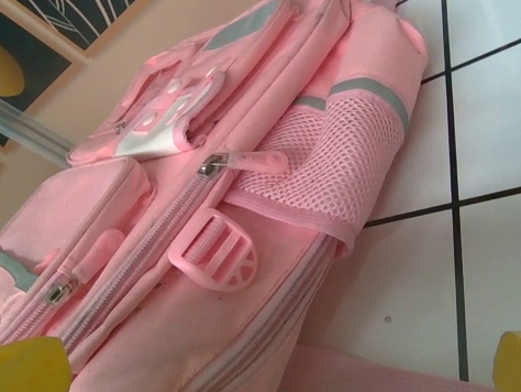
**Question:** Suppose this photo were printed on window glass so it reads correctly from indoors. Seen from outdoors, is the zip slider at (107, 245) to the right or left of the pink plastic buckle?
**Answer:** right

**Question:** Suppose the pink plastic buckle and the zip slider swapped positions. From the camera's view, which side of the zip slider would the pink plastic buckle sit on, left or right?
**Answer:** left

